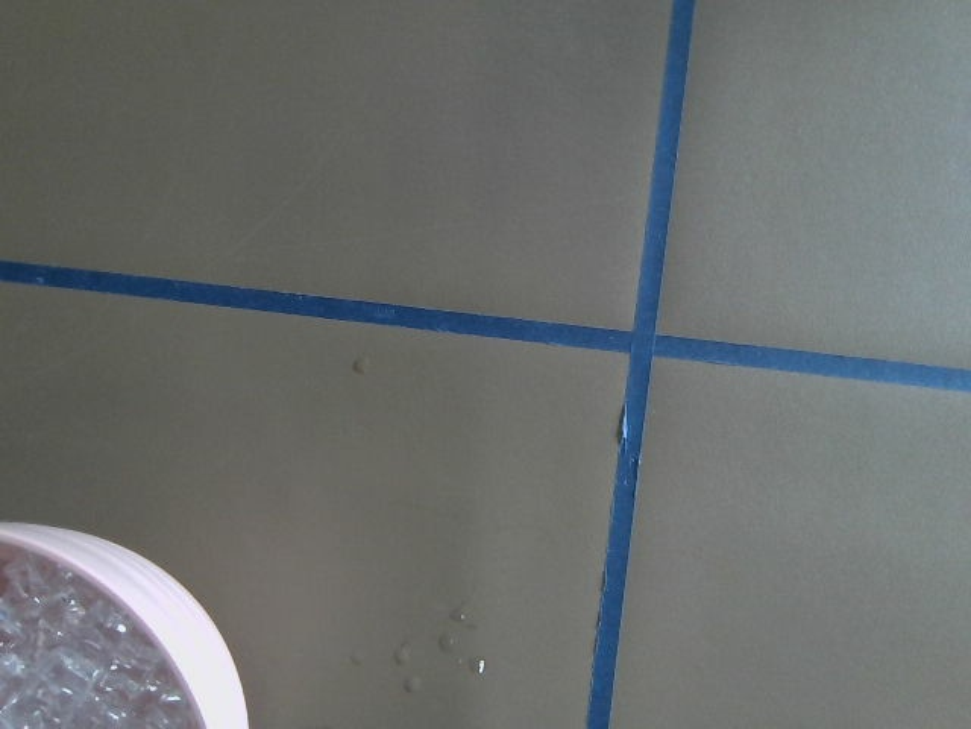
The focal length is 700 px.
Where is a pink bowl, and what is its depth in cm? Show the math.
Pixel: (152, 585)
Opposite edges: (52, 527), (245, 703)
Apparent size = √((245 − 52)² + (703 − 527)²) = 261 px
Real size ≈ 10.1 cm
Distance from the camera = focal length × real size ÷ apparent size = 700 × 10.1 ÷ 261 = 27.1 cm
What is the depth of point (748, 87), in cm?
32.5
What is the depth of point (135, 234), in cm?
33.6
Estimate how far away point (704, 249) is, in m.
0.325
